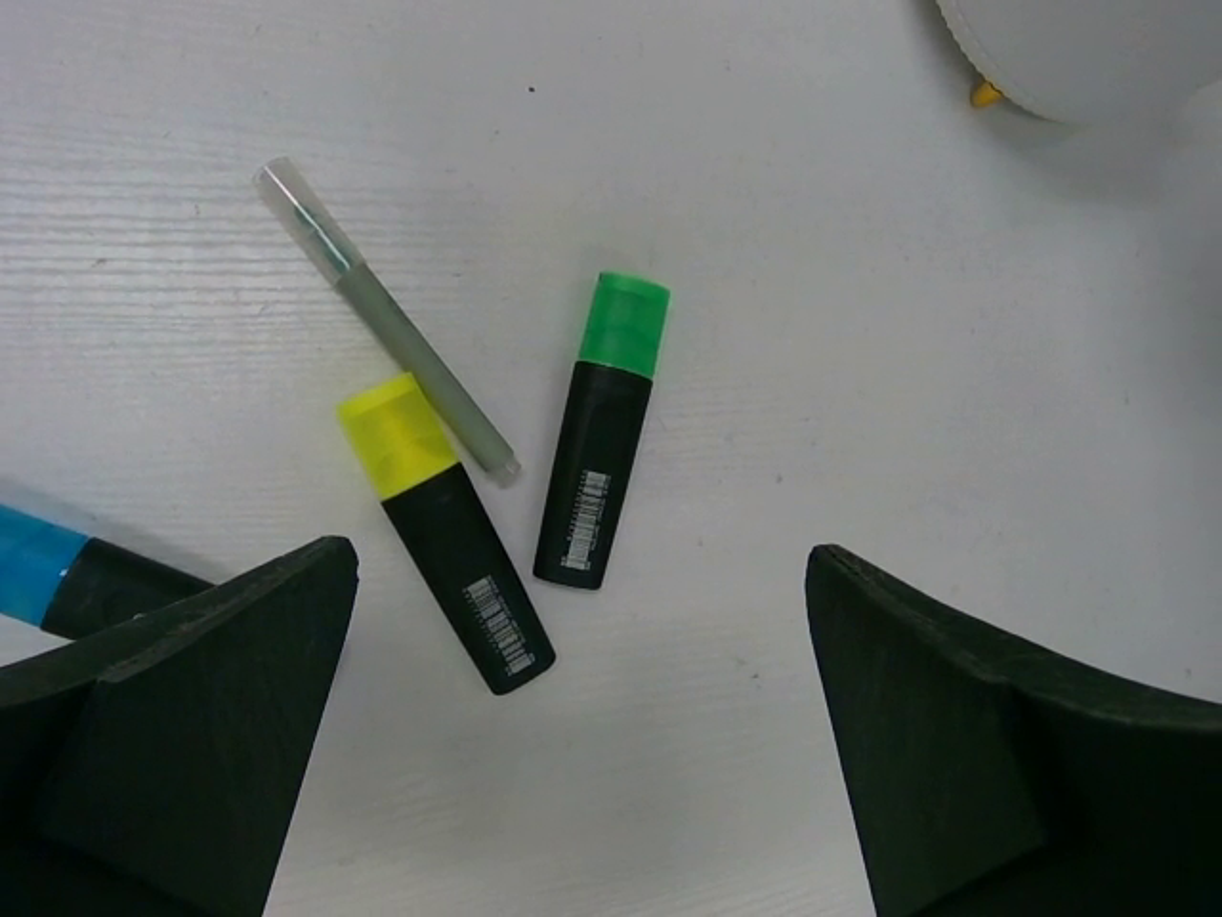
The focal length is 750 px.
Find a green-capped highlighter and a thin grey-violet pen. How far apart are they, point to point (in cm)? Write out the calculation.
Green-capped highlighter: pixel (617, 362), depth ≈ 24.4 cm
Thin grey-violet pen: pixel (281, 186), depth ≈ 22.8 cm
Offset in the image plane ≈ 11.6 cm
Depth offset = 24.4 - 22.8 = 1.6 cm
Total distance = √(offset in the image plane² + depth offset²) = √(11.6² + 1.6²) = 11.7 cm
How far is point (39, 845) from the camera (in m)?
0.068
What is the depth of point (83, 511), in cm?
21.1
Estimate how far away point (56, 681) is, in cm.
7.7
